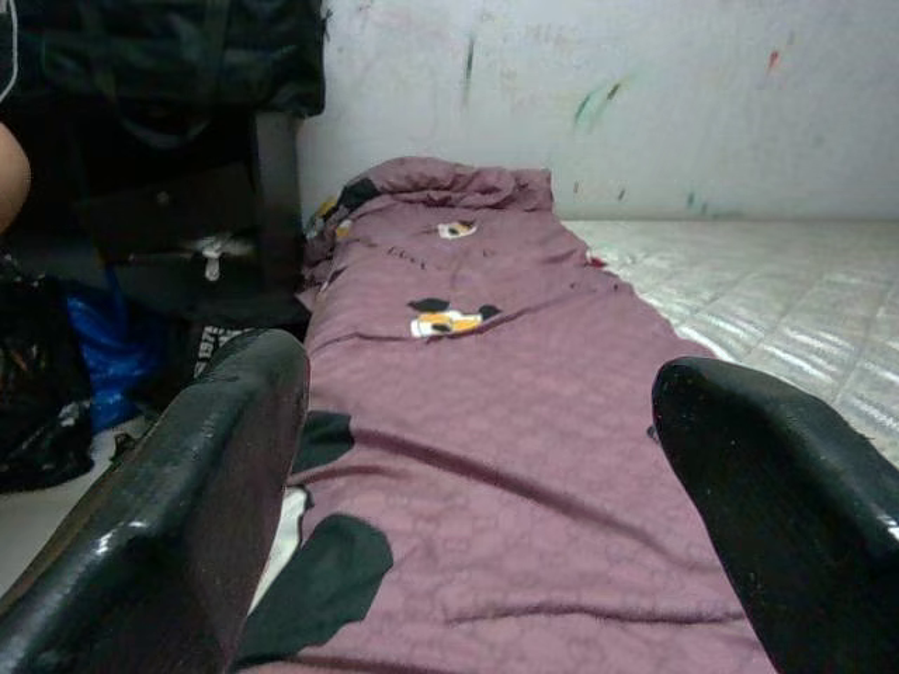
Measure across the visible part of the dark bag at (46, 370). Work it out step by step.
True size ≈ 36.8 cm
Endpoints: (46, 280), (46, 486)
Size in pixels = 486 - 280 = 206 px
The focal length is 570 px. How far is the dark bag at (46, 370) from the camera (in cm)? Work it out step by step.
Distance from the camera = focal length * true size / size in pixels = 570 * 36.8 / 206 = 101.8 cm
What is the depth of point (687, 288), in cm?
90.0
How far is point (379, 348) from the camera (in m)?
0.618
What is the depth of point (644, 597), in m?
0.292
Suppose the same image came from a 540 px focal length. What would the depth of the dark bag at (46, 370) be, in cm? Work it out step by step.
Distance from the camera = focal length * true size / size in pixels = 540 * 36.8 / 206 = 96.5 cm
